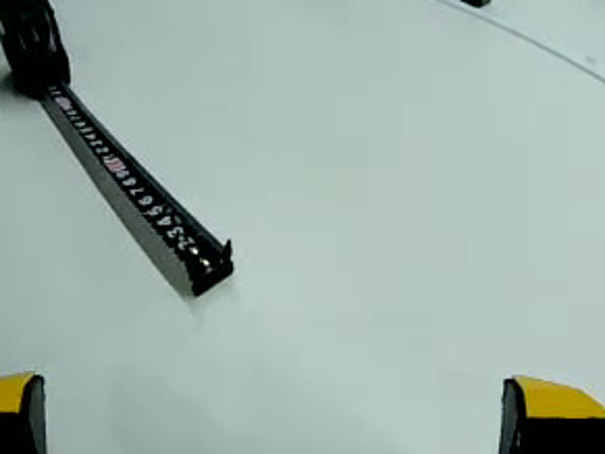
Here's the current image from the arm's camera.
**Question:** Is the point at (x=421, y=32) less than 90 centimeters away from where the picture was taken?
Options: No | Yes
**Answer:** Yes

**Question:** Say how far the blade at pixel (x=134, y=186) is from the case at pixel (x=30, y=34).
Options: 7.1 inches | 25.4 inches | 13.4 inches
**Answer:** 7.1 inches

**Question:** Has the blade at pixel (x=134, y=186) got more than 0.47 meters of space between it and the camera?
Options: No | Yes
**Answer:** No

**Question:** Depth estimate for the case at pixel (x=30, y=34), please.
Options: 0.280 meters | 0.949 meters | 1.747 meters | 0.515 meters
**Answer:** 0.280 meters

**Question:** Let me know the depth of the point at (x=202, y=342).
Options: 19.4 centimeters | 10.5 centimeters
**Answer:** 19.4 centimeters

